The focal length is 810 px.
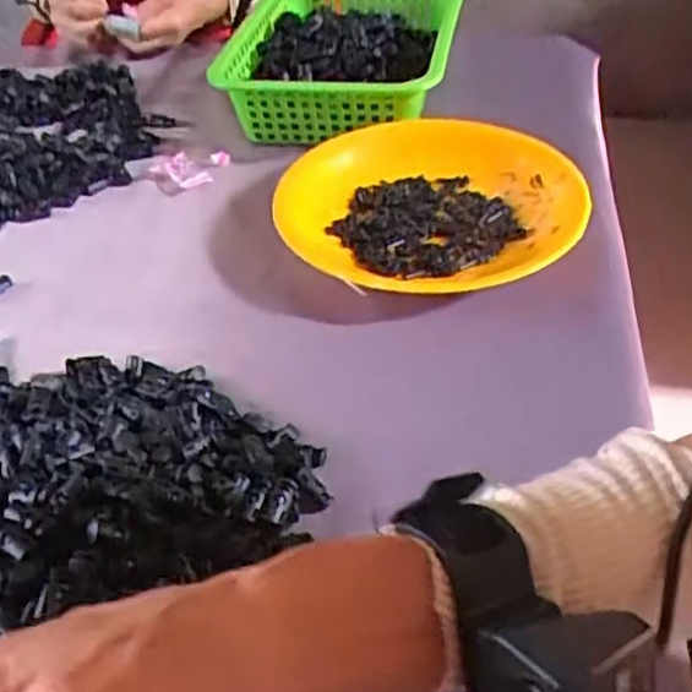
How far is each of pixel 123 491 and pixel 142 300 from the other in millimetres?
257

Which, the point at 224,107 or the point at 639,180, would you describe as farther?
the point at 639,180

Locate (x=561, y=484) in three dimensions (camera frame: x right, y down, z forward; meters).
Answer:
(0.084, 0.054, 0.320)

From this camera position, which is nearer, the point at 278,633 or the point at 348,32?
the point at 278,633

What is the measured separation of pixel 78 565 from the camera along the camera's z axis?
1.296 ft

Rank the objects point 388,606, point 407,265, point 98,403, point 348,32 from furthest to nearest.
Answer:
point 348,32
point 407,265
point 98,403
point 388,606

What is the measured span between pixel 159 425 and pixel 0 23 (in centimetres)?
91.6

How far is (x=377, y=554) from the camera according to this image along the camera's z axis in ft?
0.828

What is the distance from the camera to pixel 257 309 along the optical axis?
612 millimetres

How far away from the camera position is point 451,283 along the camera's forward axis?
582mm

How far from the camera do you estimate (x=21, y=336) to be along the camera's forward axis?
607 millimetres

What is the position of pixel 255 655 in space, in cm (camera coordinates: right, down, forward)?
(-2.3, 8.0, 20.8)

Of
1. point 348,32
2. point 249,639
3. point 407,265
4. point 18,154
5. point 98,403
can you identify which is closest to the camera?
point 249,639

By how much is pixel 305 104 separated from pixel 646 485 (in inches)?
21.24

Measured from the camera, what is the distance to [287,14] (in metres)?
0.887

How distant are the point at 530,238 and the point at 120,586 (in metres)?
0.412

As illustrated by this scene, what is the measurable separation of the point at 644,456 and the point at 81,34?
863mm

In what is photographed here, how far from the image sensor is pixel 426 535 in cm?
26.7

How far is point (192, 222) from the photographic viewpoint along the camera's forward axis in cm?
74.0

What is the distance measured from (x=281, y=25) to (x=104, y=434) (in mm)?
559

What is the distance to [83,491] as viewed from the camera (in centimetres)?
42.1

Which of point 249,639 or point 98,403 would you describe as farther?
point 98,403

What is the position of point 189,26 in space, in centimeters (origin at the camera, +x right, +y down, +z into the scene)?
(-19.5, -39.7, 99.5)
